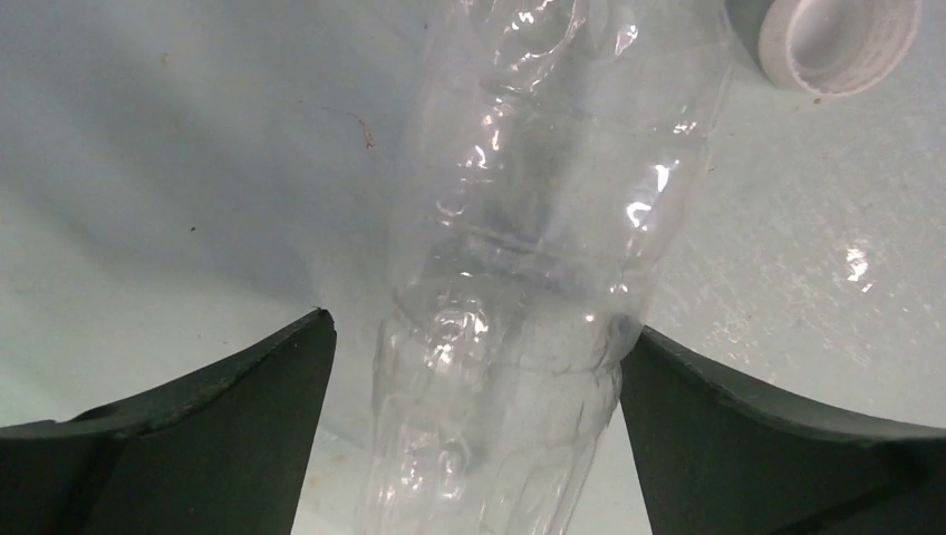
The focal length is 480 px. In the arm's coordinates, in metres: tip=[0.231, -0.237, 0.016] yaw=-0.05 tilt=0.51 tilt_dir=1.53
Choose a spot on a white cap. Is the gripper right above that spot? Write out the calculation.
White cap: at (836, 44)
Going straight down, the gripper lands at: (468, 317)
Gap right in the image ≈ 0.098 m
Gap up in the image ≈ 0.080 m
Image right, in the arm's axes = (cos(yaw), sin(yaw)) = (cos(-0.05), sin(-0.05)) = (0.999, -0.050)
Image up, in the arm's axes = (-sin(yaw), cos(yaw)) = (0.050, 0.999)
Move = gap right · image right + gap up · image up = 0.098 · (0.999, -0.050) + 0.080 · (0.050, 0.999) = (0.102, 0.075) m
Target = tip + move = (0.231, -0.237) + (0.102, 0.075) = (0.333, -0.162) m
Distance to move = √(0.102² + 0.075²) = 0.127 m
Lined up (within 0.02 m)? 0.127 ≥ 0.02, so no
